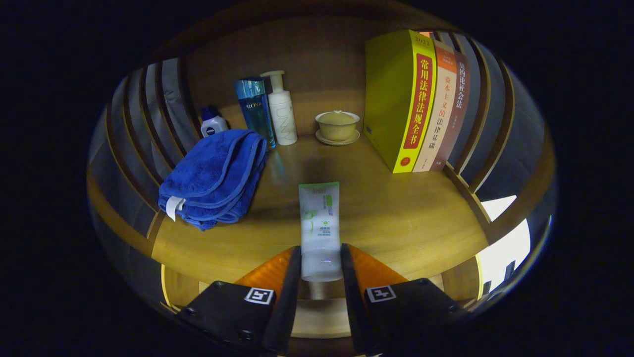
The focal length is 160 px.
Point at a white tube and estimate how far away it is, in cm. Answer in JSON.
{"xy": [320, 252], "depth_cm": 12.7}
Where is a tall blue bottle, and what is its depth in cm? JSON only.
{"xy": [249, 86], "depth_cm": 20.1}
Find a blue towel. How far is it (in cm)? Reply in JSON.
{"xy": [212, 179], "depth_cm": 17.5}
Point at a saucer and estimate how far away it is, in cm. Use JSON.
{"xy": [355, 137], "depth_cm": 31.5}
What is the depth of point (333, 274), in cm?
11.4
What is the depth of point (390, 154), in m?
0.248
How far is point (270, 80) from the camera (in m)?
0.222
